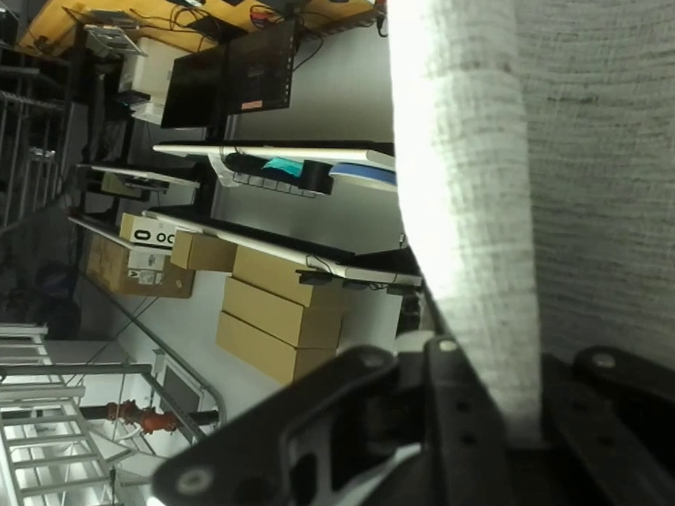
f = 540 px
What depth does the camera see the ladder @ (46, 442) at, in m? About 2.073 m.
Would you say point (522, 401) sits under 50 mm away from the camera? No.
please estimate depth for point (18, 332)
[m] About 3.221 m.
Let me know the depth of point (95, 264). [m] About 3.214 m.
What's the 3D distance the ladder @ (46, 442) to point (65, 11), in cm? About 192.4 cm.
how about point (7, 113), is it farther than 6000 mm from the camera No.
